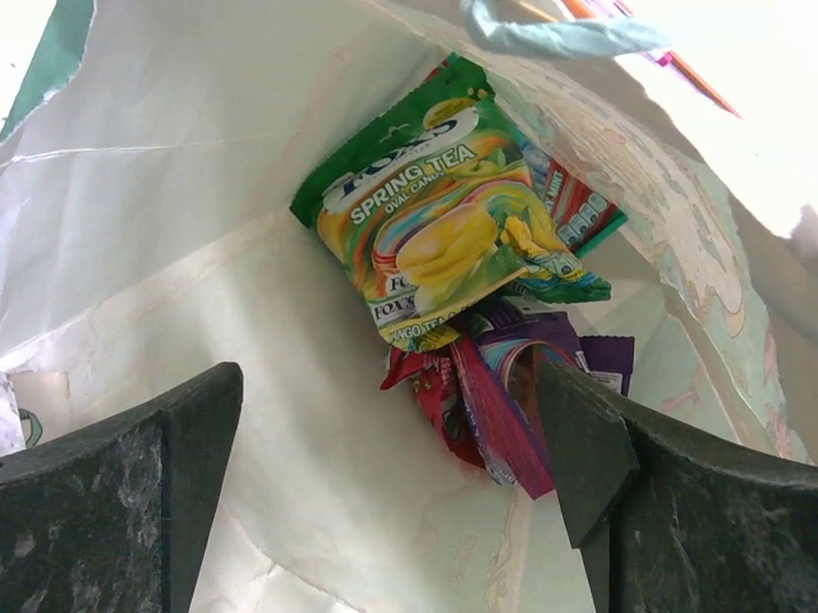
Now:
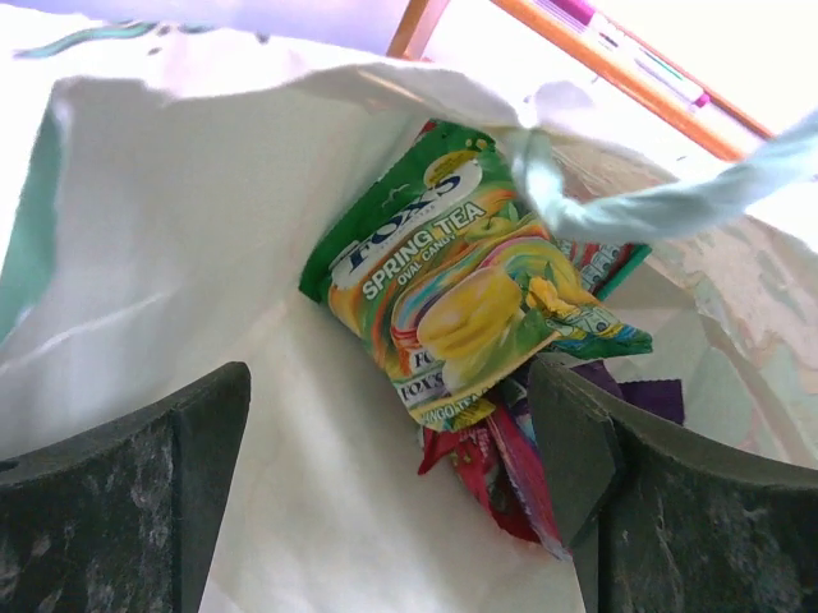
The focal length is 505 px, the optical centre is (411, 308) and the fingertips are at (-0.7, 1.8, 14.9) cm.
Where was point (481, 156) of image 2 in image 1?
[480, 105]
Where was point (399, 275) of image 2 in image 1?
[387, 203]
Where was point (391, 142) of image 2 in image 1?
[398, 82]
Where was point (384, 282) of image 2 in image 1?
[371, 210]
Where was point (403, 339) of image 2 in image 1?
[382, 263]
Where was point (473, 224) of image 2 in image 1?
[462, 165]
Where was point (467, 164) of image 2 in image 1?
[465, 110]
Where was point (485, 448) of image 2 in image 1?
[445, 376]
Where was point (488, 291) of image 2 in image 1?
[467, 226]
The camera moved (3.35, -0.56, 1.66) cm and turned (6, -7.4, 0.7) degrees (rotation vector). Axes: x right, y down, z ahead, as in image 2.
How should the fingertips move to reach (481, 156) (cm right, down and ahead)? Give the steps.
In image 1: (480, 105)
Lens distortion: small
With the camera's turn undone = (480, 105) rotated by (-6, 7.4, -0.7) degrees = (542, 159)
Shift in x = 542 - 481 = 61 px
Pixels from centre = 542 - 411 = 131 px
Depth = (focal length · move right - pixels from centre · move ahead) / shift = (505 · 3.35 - 131 · 1.66) / 61 = (1691.75 - 217.46) / 61 = 1474.29 / 61 = 24.2 cm
Right of the camera = (x - centre x) · depth / focal length = (481 - 411) · 24.2 / 505 = 3.4 cm
Down from the camera = (y - centre y) · depth / focal length = (156 - 308) · 24.2 / 505 = -7.3 cm
From the fingertips = (right, down, depth) - fingertips = (3.4, -7.3, 24.2) - (-0.7, 1.8, 14.9) = (4.1, -9.1, 9.3) cm
Between the fingers? no
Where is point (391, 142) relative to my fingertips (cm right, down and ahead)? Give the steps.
In image 1: (398, 82)
Lens distortion: small
With the camera's turn undone = (398, 82) rotated by (-6, 7.4, -0.7) degrees = (460, 142)
Shift in x = 460 - 391 = 69 px
Pixels from centre = 460 - 411 = 49 px
Depth = (focal length · move right - pixels from centre · move ahead) / shift = (505 · 3.35 - 49 · 1.66) / 69 = (1691.75 - 81.34) / 69 = 1610.41 / 69 = 23.3 cm
Right of the camera = (x - centre x) · depth / focal length = (391 - 411) · 23.3 / 505 = -0.9 cm
Down from the camera = (y - centre y) · depth / focal length = (142 - 308) · 23.3 / 505 = -7.7 cm
From the fingertips = (right, down, depth) - fingertips = (-0.9, -7.7, 23.3) - (-0.7, 1.8, 14.9) = (-0.2, -9.5, 8.4) cm
Between the fingers? no
